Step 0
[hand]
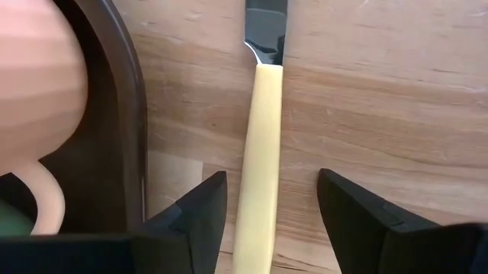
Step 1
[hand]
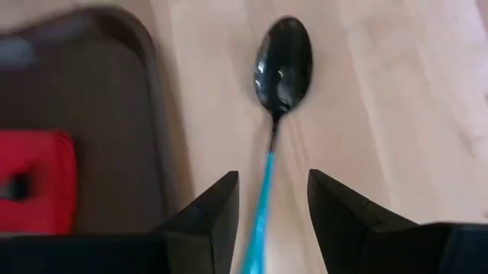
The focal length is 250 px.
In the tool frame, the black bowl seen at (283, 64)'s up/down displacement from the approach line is 4.4 centimetres up.
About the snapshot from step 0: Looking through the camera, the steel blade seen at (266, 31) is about 8.3 centimetres away.
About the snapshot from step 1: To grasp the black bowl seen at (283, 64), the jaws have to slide right.
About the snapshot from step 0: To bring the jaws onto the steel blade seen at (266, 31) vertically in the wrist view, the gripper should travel 6.1 centimetres up.
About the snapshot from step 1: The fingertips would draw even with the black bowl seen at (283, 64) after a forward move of 7.7 centimetres.
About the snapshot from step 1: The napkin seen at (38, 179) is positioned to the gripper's left.
